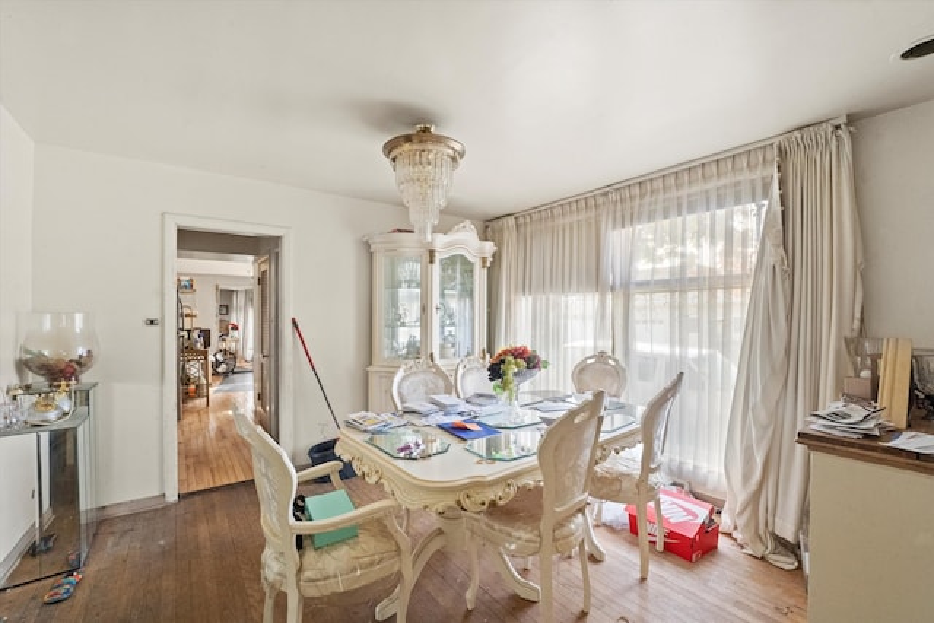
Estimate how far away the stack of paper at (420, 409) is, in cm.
229.1
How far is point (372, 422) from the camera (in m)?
2.062
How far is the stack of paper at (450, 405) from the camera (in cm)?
237.8
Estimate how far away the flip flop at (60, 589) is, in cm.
188.9
